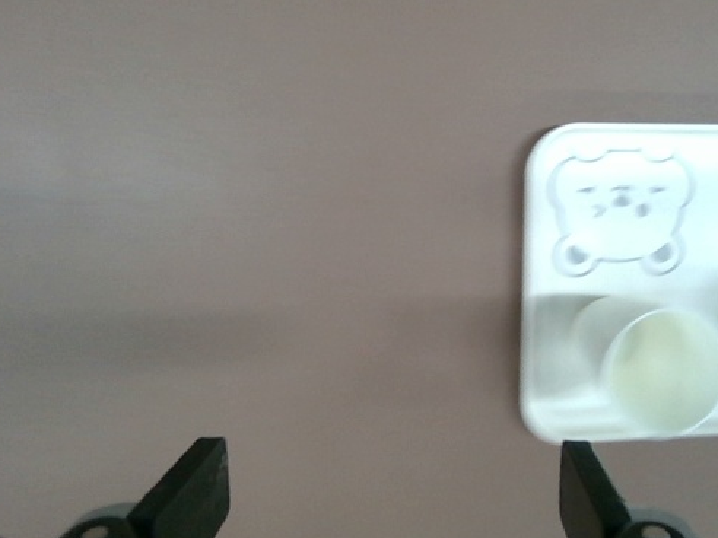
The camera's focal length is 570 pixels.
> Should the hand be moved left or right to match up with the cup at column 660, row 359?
right
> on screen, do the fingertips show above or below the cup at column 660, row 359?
below
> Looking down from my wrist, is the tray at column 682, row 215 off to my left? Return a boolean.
false
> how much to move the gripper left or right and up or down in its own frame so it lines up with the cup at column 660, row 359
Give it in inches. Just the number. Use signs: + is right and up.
6.8, -1.2
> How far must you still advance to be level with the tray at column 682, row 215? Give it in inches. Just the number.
9.4
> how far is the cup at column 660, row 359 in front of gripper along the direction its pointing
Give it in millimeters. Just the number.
234
